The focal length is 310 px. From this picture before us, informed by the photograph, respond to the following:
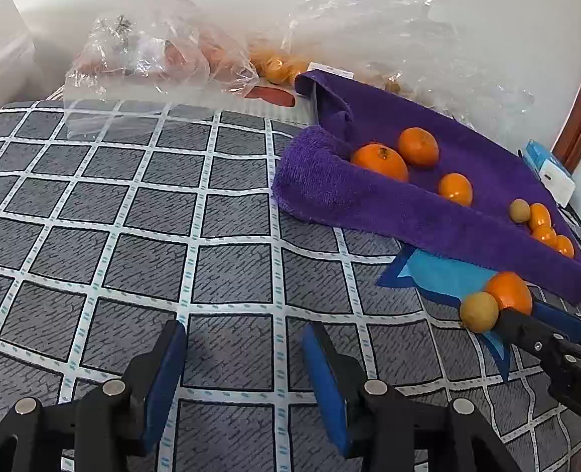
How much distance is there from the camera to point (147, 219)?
0.502ft

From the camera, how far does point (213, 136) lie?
8.56 inches

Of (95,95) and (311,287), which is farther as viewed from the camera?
(95,95)

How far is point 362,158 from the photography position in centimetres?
19.3

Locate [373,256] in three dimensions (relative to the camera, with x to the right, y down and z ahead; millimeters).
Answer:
(49, 12, 178)

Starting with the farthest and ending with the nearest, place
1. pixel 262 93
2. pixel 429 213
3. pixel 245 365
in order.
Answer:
pixel 262 93
pixel 429 213
pixel 245 365

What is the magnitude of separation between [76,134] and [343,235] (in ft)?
0.677

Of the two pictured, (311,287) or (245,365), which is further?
(311,287)

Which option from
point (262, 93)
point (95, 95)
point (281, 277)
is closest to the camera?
point (281, 277)

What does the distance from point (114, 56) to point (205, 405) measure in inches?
11.50

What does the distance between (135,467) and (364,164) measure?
19.7 cm

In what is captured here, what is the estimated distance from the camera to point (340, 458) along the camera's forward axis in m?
0.095

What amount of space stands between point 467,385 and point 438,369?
2.5cm

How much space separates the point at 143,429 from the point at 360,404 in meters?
0.055

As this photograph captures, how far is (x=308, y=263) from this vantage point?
0.530 feet

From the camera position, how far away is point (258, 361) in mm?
116

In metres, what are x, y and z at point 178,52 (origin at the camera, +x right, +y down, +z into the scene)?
(-0.101, -0.180, 0.246)

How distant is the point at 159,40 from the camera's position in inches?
9.54

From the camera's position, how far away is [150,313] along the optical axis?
0.119 metres

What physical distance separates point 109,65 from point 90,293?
8.75 inches

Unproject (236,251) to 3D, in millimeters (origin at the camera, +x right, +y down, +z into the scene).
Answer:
(-27, 7, 151)

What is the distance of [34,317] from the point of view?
0.315 ft

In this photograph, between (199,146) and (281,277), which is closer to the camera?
(281,277)
